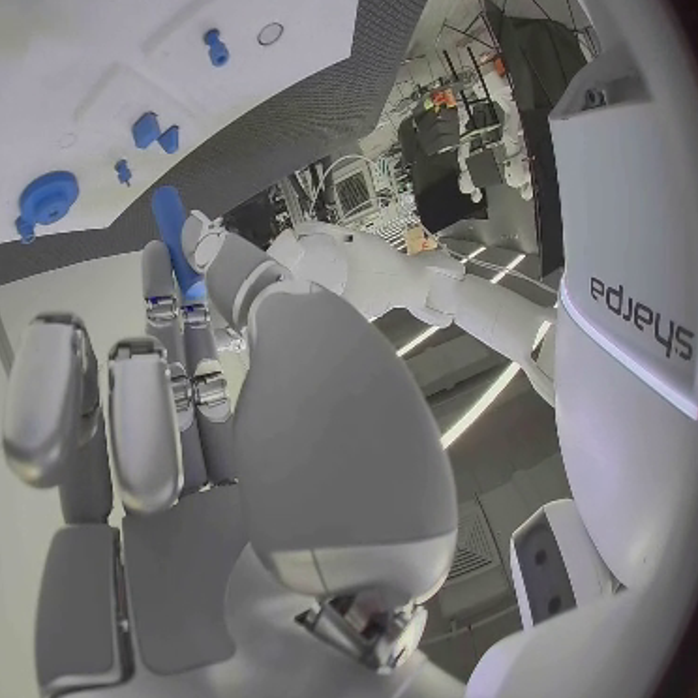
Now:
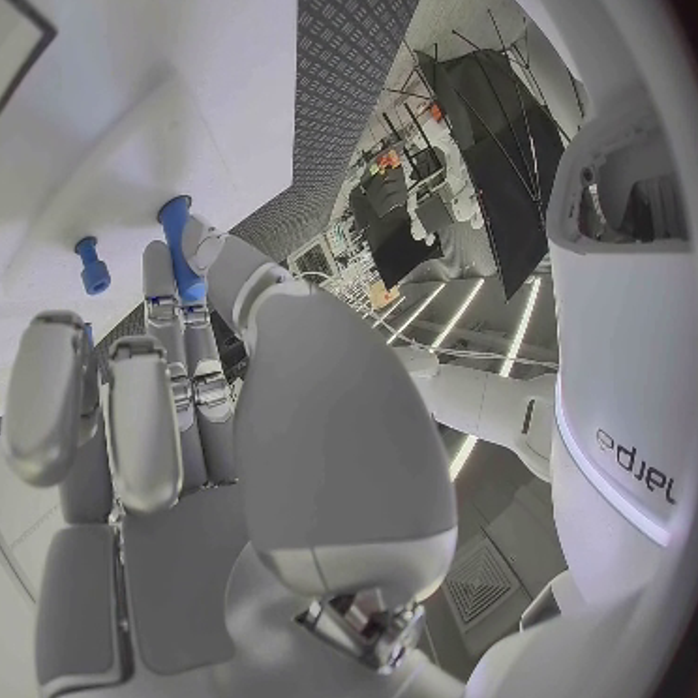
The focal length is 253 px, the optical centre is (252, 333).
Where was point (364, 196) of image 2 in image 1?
[415, 131]
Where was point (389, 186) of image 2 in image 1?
[441, 126]
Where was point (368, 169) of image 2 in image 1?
[422, 103]
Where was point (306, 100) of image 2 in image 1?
out of view
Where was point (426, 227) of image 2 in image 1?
[475, 182]
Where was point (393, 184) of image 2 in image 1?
[445, 125]
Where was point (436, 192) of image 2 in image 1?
[490, 149]
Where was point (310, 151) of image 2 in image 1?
[367, 32]
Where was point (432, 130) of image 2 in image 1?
[494, 83]
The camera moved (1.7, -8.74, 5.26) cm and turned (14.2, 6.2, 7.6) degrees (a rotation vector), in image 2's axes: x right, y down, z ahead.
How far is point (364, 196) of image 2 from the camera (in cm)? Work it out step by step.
Match in image 1: (415, 131)
Lens distortion: too large to triangulate
Depth by eye ~ 165.1 cm
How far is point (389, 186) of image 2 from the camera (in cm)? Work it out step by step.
Match in image 1: (441, 126)
Lens distortion: too large to triangulate
Depth by eye ~ 153.2 cm
